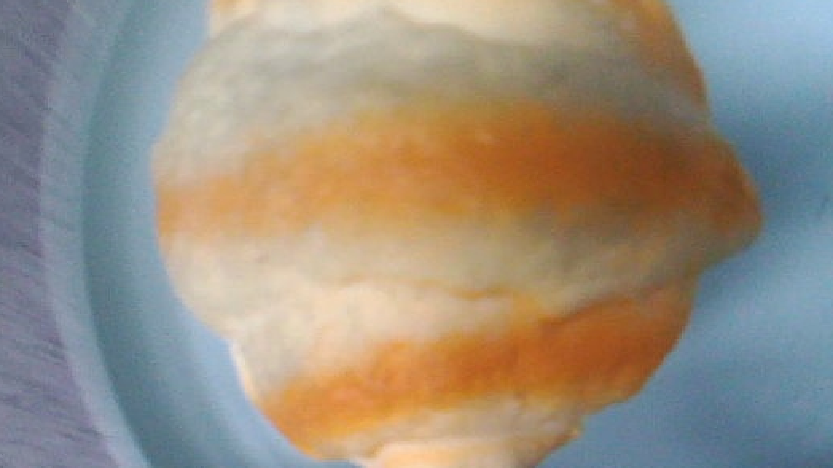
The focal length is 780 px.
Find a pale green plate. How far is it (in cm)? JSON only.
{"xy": [832, 409], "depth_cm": 17.8}
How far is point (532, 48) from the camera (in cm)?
9.6
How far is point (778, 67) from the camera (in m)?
0.189
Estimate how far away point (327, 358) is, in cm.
9.4
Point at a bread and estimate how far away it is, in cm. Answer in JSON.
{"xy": [451, 204], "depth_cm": 9.0}
